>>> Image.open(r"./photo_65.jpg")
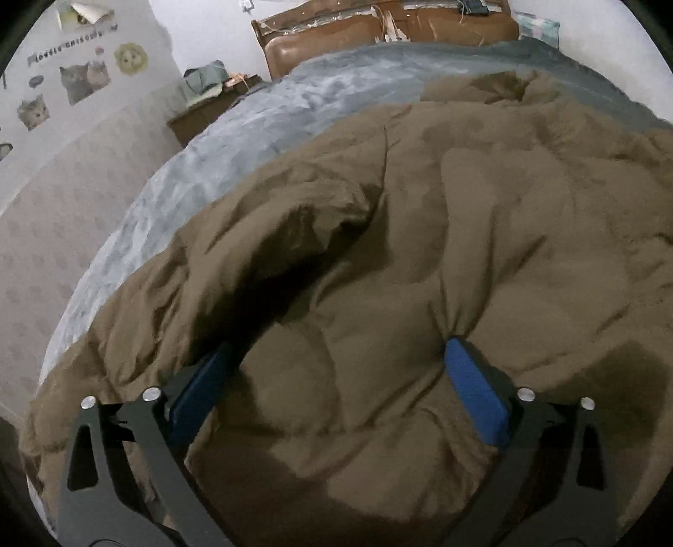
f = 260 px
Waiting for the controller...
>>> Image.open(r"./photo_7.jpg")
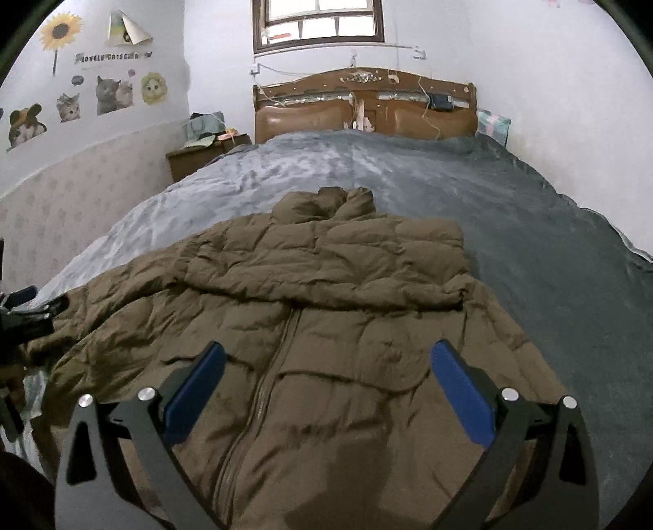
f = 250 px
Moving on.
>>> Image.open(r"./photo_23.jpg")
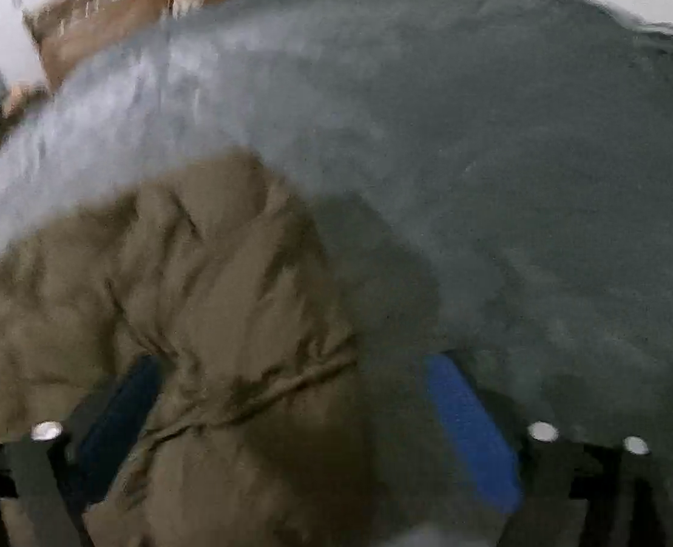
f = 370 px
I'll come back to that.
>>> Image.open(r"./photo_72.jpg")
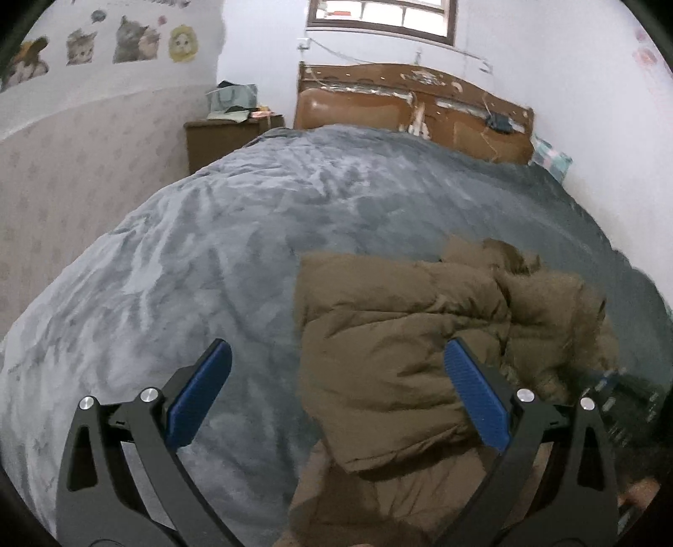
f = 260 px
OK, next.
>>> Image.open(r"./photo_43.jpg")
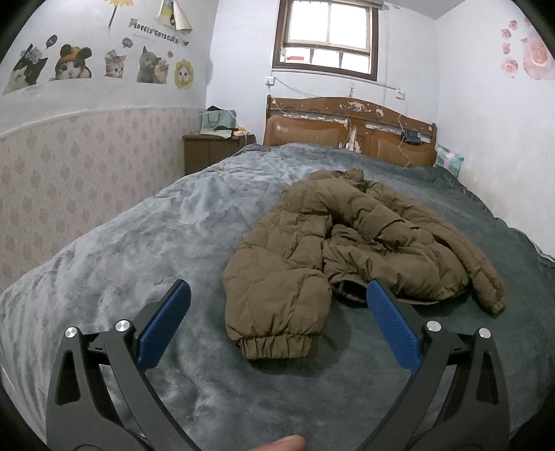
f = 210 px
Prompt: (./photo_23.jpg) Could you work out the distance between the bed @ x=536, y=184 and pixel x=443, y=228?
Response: About 102 millimetres.

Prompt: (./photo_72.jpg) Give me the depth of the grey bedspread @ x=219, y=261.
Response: About 375 millimetres.

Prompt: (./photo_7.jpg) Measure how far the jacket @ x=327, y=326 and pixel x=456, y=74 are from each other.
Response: About 2284 millimetres.

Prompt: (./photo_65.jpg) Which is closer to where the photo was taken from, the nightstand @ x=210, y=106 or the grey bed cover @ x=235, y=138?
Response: The grey bed cover.

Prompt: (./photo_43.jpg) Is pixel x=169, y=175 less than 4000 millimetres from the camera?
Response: Yep.

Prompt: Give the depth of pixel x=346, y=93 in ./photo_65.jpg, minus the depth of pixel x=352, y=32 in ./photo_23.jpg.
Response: -111 millimetres.

